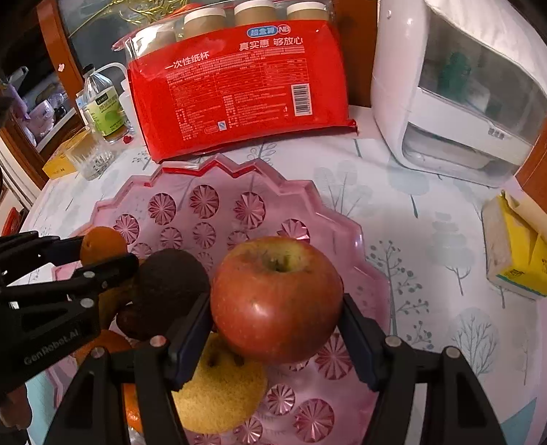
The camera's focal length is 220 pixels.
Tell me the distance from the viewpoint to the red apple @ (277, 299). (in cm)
8.1

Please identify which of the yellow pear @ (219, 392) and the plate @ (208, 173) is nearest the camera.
yellow pear

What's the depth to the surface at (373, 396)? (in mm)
76

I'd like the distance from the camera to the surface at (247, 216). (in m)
0.179

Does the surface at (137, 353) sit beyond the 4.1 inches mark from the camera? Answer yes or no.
No

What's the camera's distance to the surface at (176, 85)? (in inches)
8.3

